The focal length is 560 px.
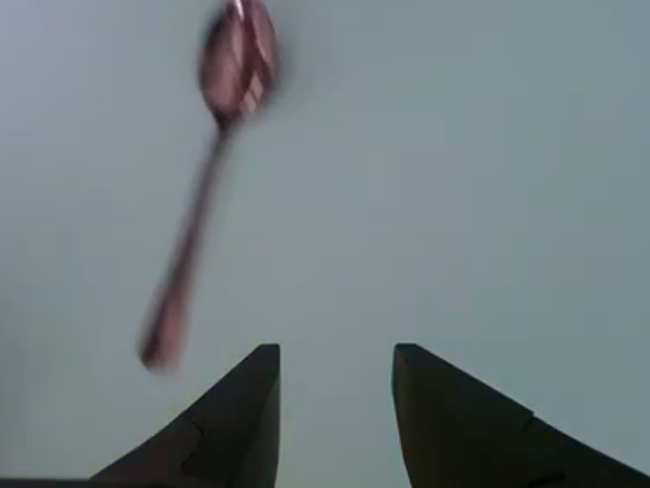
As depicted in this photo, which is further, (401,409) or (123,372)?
(123,372)

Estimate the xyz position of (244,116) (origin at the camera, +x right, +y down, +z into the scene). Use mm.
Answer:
(-37, -58, 256)

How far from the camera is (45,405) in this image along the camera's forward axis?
9.91 inches

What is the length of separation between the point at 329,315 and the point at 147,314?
0.084m

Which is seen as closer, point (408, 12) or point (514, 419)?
point (514, 419)

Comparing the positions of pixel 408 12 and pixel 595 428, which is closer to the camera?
pixel 595 428

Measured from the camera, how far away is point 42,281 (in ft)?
0.862

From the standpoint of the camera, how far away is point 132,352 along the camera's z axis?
0.249 meters

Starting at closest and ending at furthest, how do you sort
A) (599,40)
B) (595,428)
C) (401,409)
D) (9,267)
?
(401,409) < (595,428) < (599,40) < (9,267)

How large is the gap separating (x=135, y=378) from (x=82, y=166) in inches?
4.21

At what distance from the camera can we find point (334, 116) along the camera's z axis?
0.250m

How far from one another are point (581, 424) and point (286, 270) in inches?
5.10

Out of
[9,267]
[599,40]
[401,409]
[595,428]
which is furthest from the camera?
[9,267]

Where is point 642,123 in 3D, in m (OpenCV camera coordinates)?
(0.122, -0.046, 0.227)

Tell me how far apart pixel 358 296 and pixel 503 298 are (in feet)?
0.188

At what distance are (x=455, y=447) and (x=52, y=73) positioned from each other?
0.927 ft

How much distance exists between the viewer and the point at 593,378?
0.706 ft

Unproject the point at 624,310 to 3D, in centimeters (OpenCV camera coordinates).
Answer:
(11.2, 2.5, 21.7)

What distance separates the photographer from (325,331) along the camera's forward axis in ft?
0.772

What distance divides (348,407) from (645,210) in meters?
0.138

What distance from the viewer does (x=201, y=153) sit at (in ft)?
0.849

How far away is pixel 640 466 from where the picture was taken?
0.208m

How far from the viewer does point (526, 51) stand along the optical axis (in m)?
0.240
